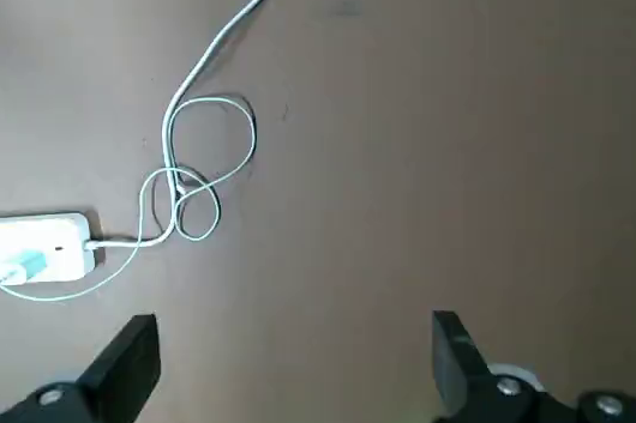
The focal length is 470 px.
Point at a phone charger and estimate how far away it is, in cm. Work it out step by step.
Position in the image: (13, 251)
Endpoints: (19, 217), (24, 283)
Apparent size = √((24 − 19)² + (283 − 217)²) = 66 px
True size ≈ 8.8 cm
Distance from the camera = focal length × true size / apparent size = 470 × 8.8 / 66 = 62.7 cm
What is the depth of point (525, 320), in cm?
63.8
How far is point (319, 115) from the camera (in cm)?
60.5
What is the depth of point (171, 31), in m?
0.596
